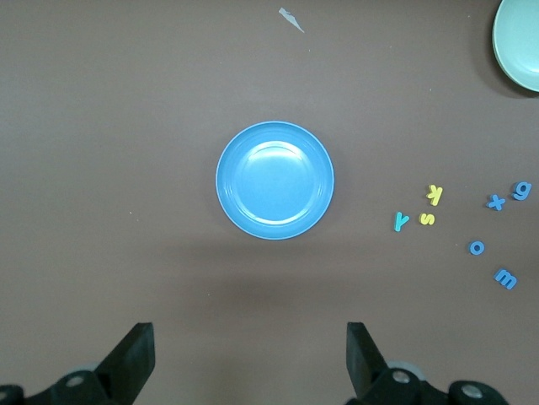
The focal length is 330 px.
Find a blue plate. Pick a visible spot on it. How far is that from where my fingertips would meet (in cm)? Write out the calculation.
Where the fingertips would meet: pixel (251, 329), depth ≈ 16.4 cm
Blue plate: pixel (274, 177), depth ≈ 56.1 cm
Forward = object depth − fingertip depth = 56.1 − 16.4 = 39.7 cm
Right of the fingertips ≈ 1.4 cm
Down from the fingertips ≈ -11.1 cm
Total distance = √(forward² + right² + down²) = √(39.7² + 1.4² + (-11.1)²) = 41.2 cm
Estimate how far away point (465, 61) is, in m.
0.546
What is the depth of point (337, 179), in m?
0.570
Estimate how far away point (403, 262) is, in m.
0.588
